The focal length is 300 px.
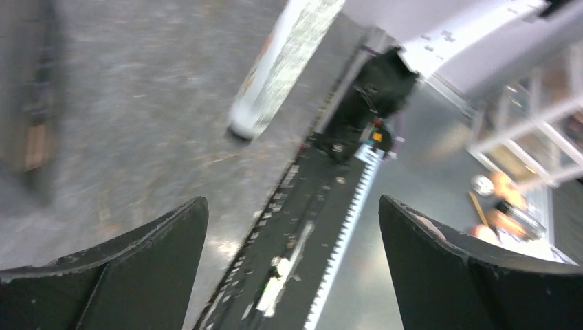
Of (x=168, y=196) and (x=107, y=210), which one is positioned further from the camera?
(x=168, y=196)

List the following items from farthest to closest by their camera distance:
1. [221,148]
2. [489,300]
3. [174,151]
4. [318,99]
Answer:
[318,99], [221,148], [174,151], [489,300]

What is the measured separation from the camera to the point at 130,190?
35.4cm

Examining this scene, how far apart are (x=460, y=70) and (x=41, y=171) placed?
811mm

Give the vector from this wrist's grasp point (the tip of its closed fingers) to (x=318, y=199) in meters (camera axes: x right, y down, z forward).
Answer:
(0.036, 0.033, 0.304)

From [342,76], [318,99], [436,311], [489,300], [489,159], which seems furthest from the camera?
[489,159]

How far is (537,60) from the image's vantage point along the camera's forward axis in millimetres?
635

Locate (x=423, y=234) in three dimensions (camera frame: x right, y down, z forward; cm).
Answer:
(4.2, 2.2, 9.7)

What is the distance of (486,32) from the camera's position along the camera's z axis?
15.86 inches

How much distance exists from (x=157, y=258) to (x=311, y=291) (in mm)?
333

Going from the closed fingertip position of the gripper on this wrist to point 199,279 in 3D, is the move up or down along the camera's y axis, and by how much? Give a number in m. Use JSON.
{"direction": "down", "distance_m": 0.114}

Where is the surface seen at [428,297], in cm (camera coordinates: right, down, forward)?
(4.2, 4.2, 9.4)

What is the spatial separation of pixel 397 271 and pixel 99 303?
103 mm

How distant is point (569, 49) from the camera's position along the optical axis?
59.0 cm

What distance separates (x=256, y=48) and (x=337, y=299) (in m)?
0.429

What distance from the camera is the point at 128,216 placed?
1.121 ft

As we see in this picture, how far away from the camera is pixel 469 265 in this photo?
0.072 metres

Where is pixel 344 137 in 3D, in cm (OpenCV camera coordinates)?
(8.3, -4.8, 50.9)

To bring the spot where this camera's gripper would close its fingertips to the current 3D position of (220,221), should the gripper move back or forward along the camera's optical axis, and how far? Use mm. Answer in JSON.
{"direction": "forward", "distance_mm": 233}

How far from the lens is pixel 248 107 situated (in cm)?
16.7

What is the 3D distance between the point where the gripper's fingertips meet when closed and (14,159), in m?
0.246

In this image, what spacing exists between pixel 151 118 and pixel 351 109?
30.5 centimetres

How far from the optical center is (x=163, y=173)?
376 mm

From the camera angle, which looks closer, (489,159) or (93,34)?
(93,34)

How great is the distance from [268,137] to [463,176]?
16.88 inches

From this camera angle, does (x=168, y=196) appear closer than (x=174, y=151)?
Yes

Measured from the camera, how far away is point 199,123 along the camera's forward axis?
0.424 m
